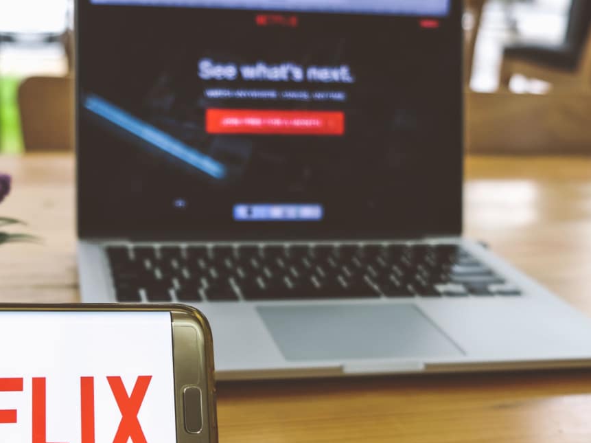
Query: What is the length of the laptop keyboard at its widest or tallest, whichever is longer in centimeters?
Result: My estimate is 24.6 cm.
